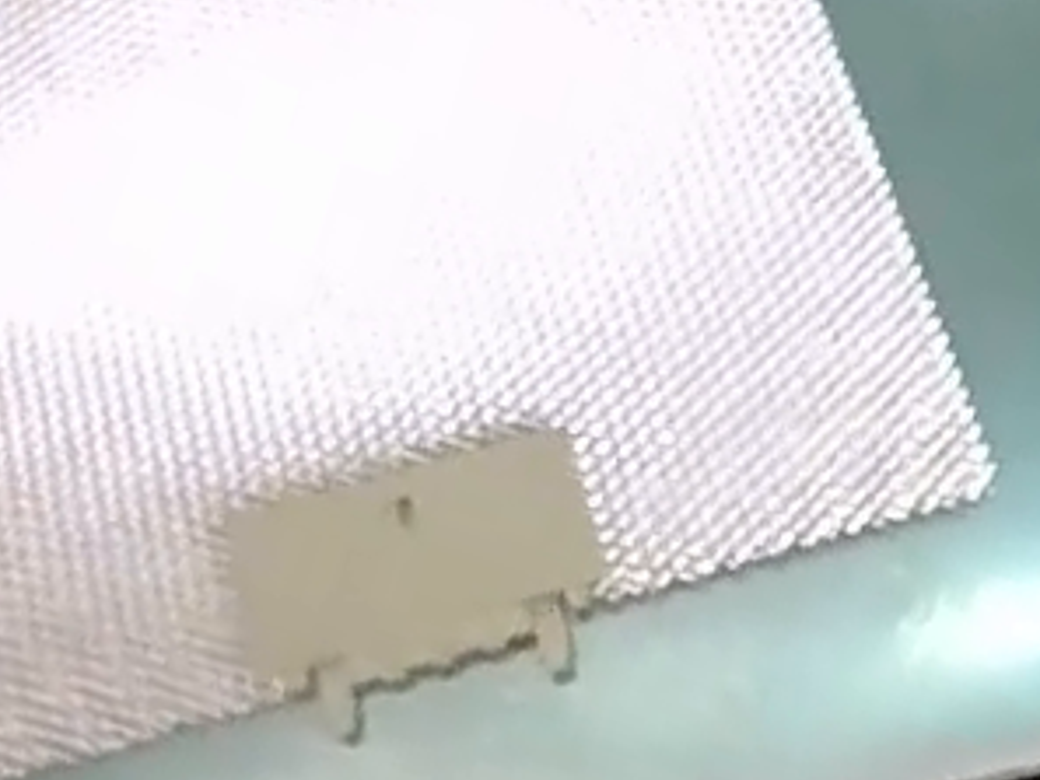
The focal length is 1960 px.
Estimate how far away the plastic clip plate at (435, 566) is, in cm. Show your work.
Edge pixels: (236, 633), (599, 536)
True span ~ 9.1 cm
Span in pixels = sqrt((599 - 236)**2 + (633 - 536)**2) = 376 px
Distance from the camera = focal length * true span / span in pixels = 1960 * 9.1 / 376 = 47.4 cm
